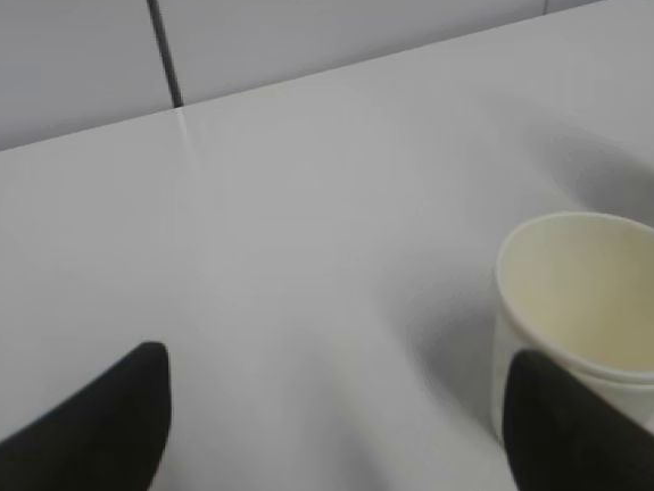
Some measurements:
Work out how far the point at (x=400, y=282) is from the camera's viewpoint.
303 millimetres
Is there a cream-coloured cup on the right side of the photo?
Yes, there is a cream-coloured cup on the right side.
How far away does the point at (x=545, y=358) sit from the point where this was shot?
114 millimetres
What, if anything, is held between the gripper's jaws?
Nothing is held between the jaws, which are open.
From the cup @ (x=599, y=311), how far is the point at (x=619, y=456)?
145 millimetres
How far away from the viewer does the cup @ (x=599, y=311) sit?
212 millimetres
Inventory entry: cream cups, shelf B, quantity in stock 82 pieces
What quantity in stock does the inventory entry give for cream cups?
82 pieces
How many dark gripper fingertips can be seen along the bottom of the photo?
Two dark gripper fingertips can be seen.
